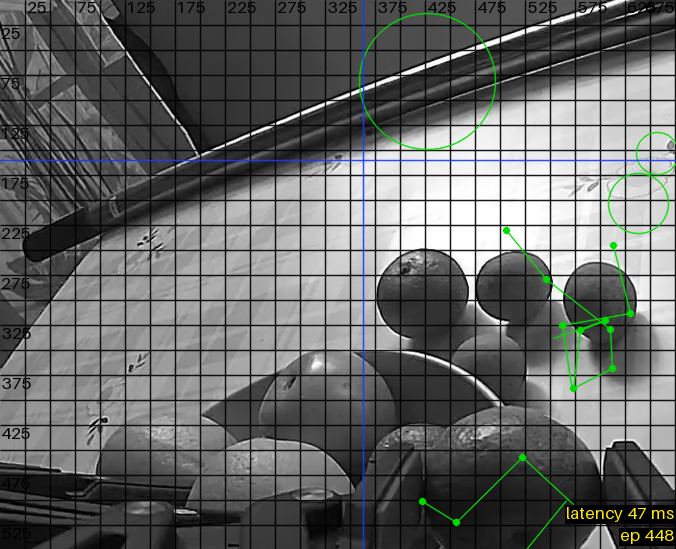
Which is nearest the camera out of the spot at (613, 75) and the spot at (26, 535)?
The spot at (26, 535), it seems.
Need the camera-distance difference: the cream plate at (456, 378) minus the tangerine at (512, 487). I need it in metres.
About 0.120m further away.
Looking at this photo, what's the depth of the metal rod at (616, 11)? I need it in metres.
Maybe 0.422m.
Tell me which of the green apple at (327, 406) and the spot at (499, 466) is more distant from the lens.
The green apple at (327, 406) is the more distant one.
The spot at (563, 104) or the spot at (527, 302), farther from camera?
Looks like the spot at (563, 104).
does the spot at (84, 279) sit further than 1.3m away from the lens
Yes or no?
no
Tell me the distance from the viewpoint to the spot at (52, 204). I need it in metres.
It's 1.005m away.
